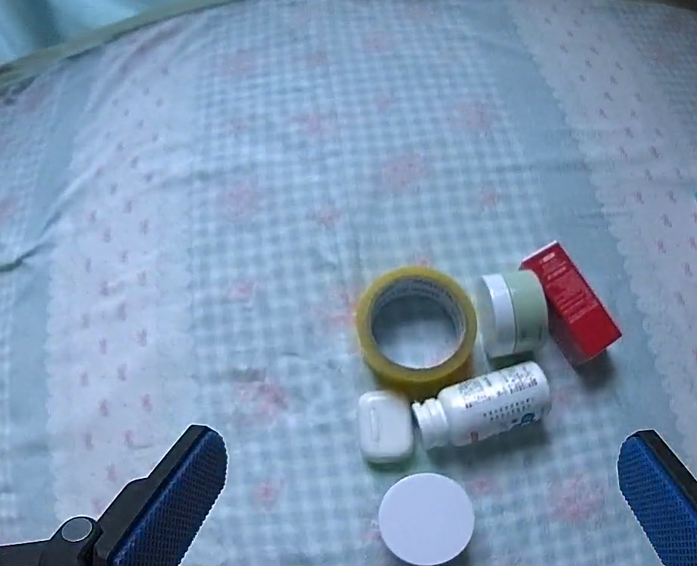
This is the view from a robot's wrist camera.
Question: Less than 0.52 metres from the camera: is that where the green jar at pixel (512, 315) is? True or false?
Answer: true

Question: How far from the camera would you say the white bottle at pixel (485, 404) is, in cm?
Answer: About 32.8 centimetres.

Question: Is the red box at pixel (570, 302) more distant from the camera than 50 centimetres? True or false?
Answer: false

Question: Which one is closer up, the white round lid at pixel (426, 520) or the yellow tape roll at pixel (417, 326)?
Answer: The white round lid is nearer.

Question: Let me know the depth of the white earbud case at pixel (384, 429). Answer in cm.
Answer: 35.1 centimetres or so.

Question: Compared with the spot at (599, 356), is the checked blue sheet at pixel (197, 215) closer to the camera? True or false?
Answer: false

